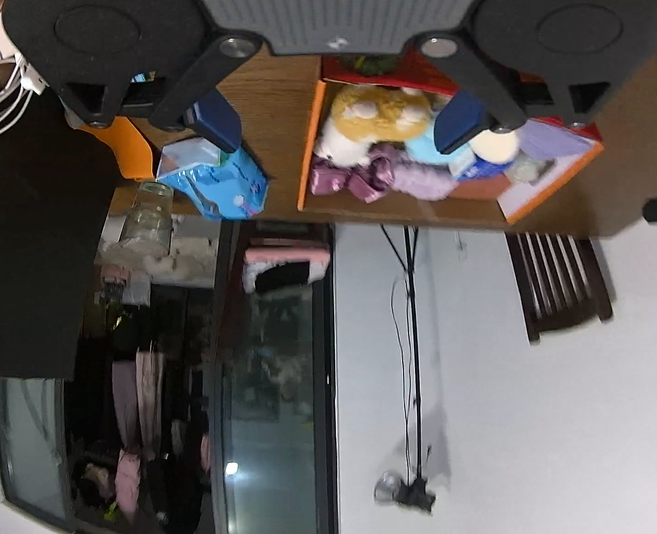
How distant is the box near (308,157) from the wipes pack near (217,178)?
0.14 meters
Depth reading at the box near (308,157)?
0.33 meters
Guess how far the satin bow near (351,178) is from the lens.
0.42 meters
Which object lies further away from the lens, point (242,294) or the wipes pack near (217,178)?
point (242,294)
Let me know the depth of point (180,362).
3.02 meters
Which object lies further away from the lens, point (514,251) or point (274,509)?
point (274,509)
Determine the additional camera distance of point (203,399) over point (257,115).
2.69 meters
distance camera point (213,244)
2.63 meters
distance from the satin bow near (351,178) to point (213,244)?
2.41 meters
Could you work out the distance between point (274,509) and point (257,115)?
2.01 meters
